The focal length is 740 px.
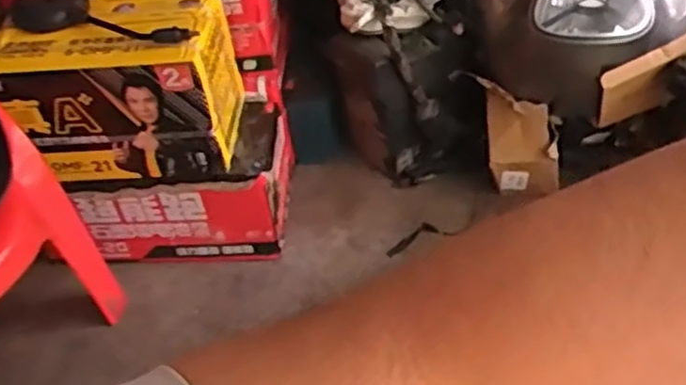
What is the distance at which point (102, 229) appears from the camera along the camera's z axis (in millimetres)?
1196

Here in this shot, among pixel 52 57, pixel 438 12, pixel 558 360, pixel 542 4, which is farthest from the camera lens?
pixel 438 12

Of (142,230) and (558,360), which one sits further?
(142,230)

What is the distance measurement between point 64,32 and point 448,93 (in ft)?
1.940

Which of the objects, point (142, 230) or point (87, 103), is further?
point (142, 230)

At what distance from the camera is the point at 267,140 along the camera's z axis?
1.152 m

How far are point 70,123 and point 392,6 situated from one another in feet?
1.703

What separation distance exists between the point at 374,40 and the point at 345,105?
0.148 metres

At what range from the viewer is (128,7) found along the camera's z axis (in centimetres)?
109.0

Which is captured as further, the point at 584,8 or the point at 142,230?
the point at 142,230

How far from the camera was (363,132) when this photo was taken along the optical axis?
131.8cm

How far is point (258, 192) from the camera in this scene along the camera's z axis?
111.9 centimetres

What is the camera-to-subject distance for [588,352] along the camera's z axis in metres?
0.178

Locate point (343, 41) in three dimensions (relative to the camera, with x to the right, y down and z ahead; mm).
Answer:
(0, -253, 1243)

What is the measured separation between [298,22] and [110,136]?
402mm

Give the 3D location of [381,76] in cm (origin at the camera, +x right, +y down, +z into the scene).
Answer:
(6.2, -18.7, 119.3)

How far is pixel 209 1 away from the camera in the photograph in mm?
1070

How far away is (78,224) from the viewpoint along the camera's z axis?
3.778 ft

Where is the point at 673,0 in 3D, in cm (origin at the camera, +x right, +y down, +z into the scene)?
(51.8, -30.1, 115.0)

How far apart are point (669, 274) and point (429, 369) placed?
2.43 inches

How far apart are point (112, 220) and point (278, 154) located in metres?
0.282

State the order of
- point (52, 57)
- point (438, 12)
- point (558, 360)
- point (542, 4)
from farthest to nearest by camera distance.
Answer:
point (438, 12) → point (542, 4) → point (52, 57) → point (558, 360)

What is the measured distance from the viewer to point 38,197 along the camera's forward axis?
3.547 ft
